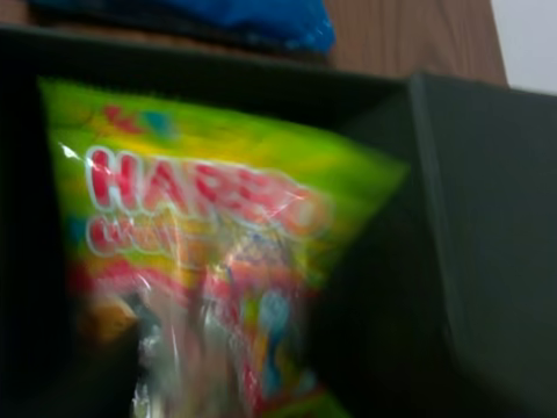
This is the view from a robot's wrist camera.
- Not the pixel distance, the real one: how far is the spot at [199, 141] from the spot at [296, 145] in centimeters?
= 5.5
- Compute the norm of the vector from the spot at [210, 286] to the spot at [280, 387]. In centimeters, please.
= 6.1
- What is the distance between the camera and the spot at [296, 145] in centimeters?
= 21.3
- Based on this photo, what's the distance between the spot at [257, 216] and the spot at [80, 202] in centimeters?
= 8.8
- The spot at [199, 141] is how far from the camera in centimeters?
= 19.7
